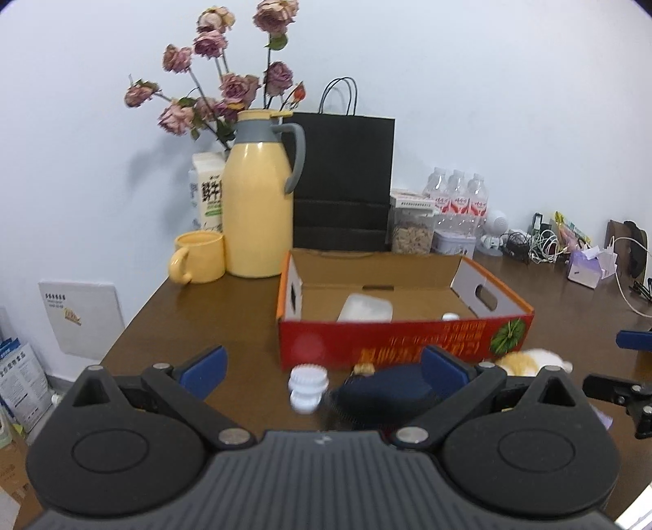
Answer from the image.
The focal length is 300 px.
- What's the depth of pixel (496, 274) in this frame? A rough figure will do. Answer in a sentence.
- I'd estimate 652 millimetres.
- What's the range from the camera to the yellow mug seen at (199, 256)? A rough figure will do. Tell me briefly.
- 519 millimetres.
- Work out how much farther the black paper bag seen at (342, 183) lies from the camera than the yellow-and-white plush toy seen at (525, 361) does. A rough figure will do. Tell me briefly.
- Roughly 412 millimetres farther from the camera.
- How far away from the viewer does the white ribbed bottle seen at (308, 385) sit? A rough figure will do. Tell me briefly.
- Around 287 millimetres.
